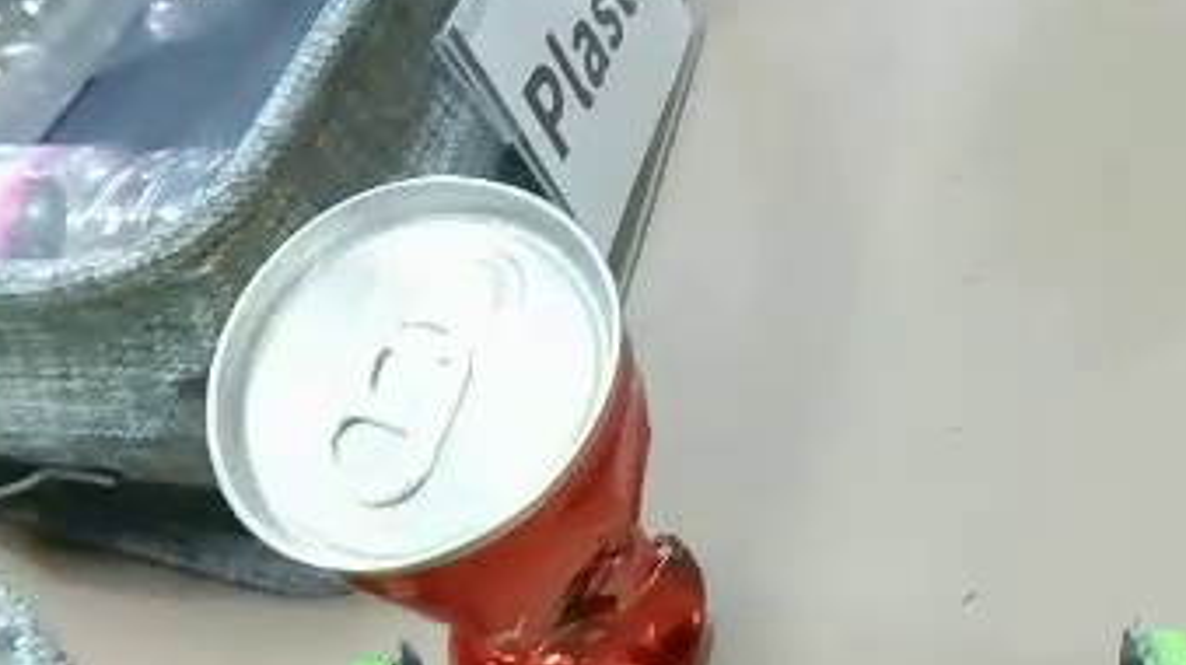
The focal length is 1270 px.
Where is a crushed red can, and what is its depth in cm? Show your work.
Location: (432, 428)
Endpoints: (373, 591), (622, 320)
Apparent size = sqrt((622 - 373)^2 + (591 - 320)^2) = 368 px
Physical size: about 4.2 cm
Distance = focal length * physical size / apparent size = 1270 * 4.2 / 368 = 14.5 cm
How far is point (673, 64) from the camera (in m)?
0.367
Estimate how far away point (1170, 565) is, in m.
0.251
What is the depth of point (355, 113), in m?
0.229
